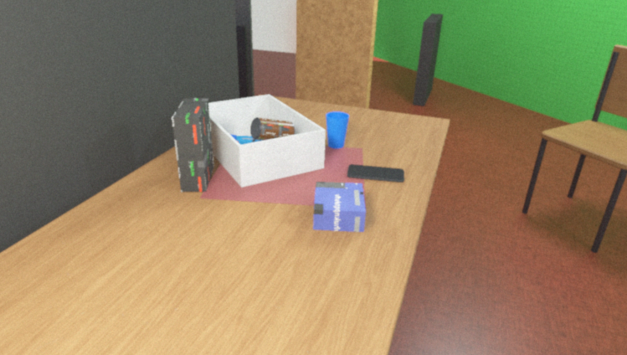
Find out if the phone @ column 376, row 173 is farther than 0.9 metres from the camera
Return a boolean.

True

What's the range from the camera to the can @ column 270, row 129 (meters)? Round it. Use a full sentence.

The z-distance from the camera to the can @ column 270, row 129 is 1.3 metres.

What is the depth value of the box @ column 339, row 207 (meters)? Round it. Use a full sentence.

The box @ column 339, row 207 lies at roughly 1.0 metres from the camera.

